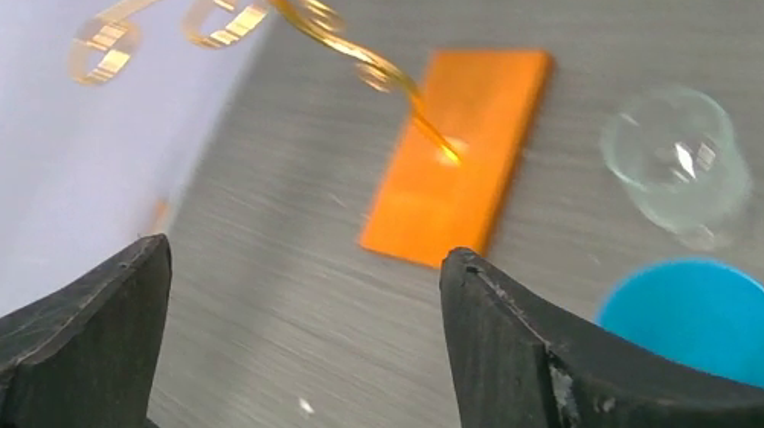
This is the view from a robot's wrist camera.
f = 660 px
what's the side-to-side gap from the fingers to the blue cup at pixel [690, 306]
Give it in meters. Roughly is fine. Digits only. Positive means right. 0.19
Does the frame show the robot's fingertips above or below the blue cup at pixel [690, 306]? Above
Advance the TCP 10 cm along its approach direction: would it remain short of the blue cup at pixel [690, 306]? No
